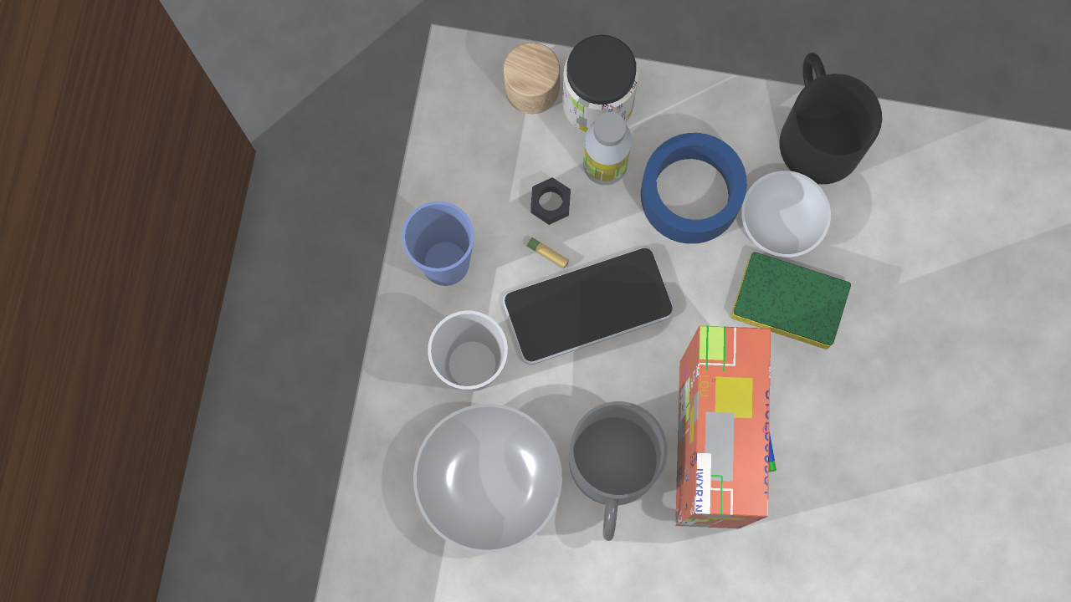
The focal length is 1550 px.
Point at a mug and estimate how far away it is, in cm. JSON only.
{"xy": [829, 124], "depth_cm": 157.4}
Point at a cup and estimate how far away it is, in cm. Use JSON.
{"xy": [439, 242], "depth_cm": 155.0}
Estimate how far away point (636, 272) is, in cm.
154.1
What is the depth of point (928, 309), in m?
1.54
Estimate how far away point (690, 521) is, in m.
1.41
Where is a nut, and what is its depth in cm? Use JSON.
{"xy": [555, 188], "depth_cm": 155.0}
